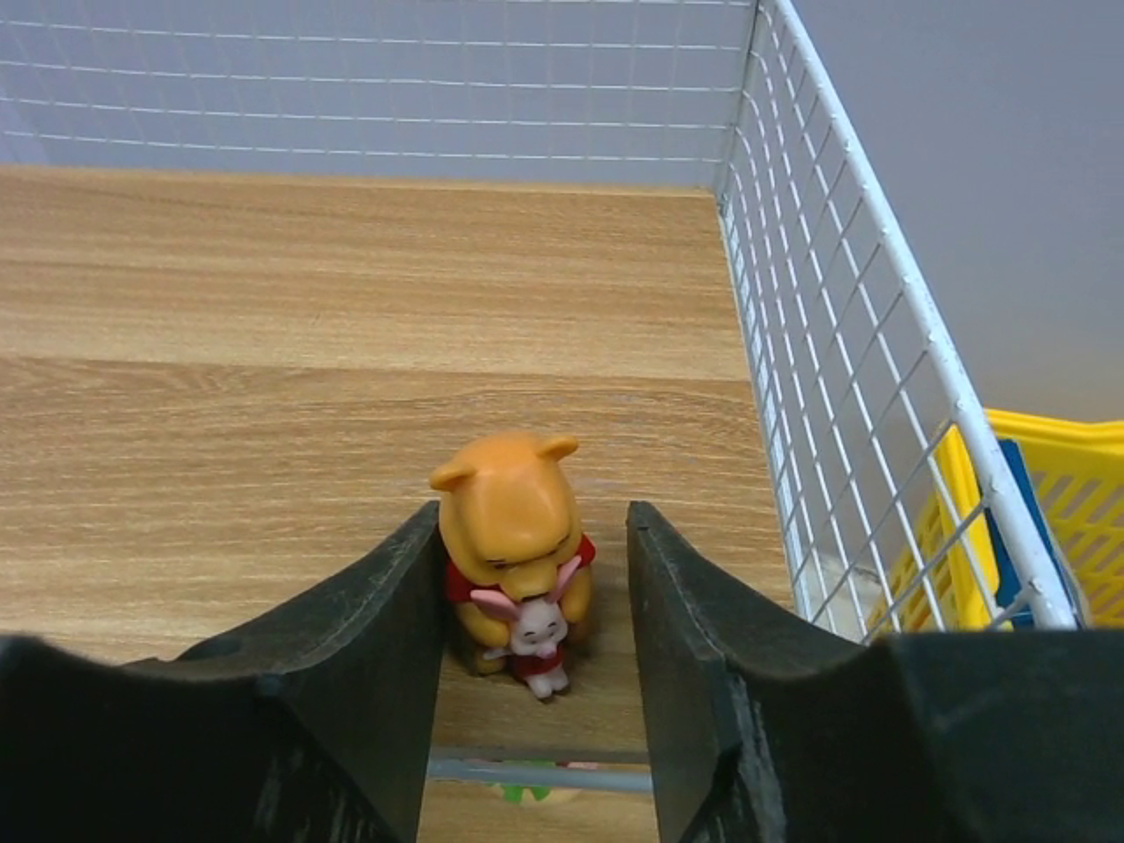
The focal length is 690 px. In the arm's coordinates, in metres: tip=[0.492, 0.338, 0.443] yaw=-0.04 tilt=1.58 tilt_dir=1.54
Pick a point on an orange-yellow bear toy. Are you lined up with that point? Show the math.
Orange-yellow bear toy: at (510, 518)
Where the gripper would land if lowered straight down: (539, 535)
Offset right in the image ≈ -0.003 m
Offset up in the image ≈ -0.022 m (as if seen from straight overhead; perspective puts the point's pixel above the landing spot)
Image right, in the arm's axes = (cos(yaw), sin(yaw)) = (cos(-0.04), sin(-0.04)) = (0.999, -0.040)
Image up, in the arm's axes = (-sin(yaw), cos(yaw)) = (0.040, 0.999)
Move = offset right × image right + offset up × image up = -0.003 × (0.999, -0.040) + (-0.022) × (0.040, 0.999) = (-0.004, -0.022) m
Goal = tip + move = (0.492, 0.338) + (-0.004, -0.022) = (0.488, 0.316) m
Distance to move = √((-0.004)² + (-0.022)²) = 0.022 m
Lined up (within 0.02 m)? 0.022 ≥ 0.02, so no
